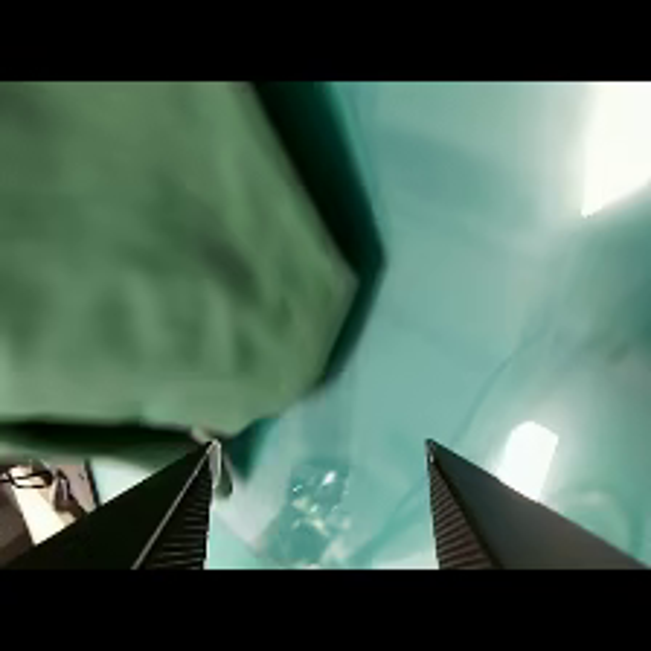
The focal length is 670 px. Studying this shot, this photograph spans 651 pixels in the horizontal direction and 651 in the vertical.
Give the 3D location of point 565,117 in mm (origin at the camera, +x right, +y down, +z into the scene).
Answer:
(66, -57, 157)

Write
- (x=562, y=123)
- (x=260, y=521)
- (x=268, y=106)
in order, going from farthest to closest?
1. (x=260, y=521)
2. (x=268, y=106)
3. (x=562, y=123)

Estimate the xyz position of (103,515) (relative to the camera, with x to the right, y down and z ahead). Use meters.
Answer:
(-0.033, 0.029, 0.123)

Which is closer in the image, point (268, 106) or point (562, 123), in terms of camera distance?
point (562, 123)

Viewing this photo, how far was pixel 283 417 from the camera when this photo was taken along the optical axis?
31.6cm

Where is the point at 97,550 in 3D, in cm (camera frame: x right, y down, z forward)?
(-3.1, 3.1, 11.0)

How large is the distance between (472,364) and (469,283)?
29 millimetres

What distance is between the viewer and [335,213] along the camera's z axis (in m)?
0.23

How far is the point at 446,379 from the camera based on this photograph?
0.23m

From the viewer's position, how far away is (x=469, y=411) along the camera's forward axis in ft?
0.74

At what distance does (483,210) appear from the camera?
183mm

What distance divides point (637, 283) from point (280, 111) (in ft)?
0.41

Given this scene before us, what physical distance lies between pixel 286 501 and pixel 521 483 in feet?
0.52

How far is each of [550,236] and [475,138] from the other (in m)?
0.03

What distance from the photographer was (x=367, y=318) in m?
0.24

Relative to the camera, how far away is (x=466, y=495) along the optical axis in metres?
0.13

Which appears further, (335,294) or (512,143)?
(335,294)

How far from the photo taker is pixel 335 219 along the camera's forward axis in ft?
0.75

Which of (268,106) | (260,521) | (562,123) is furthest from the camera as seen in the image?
(260,521)

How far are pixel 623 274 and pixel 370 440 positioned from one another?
131mm

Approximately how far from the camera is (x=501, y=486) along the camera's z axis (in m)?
0.14

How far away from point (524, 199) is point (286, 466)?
20.1cm

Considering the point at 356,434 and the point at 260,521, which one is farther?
the point at 260,521
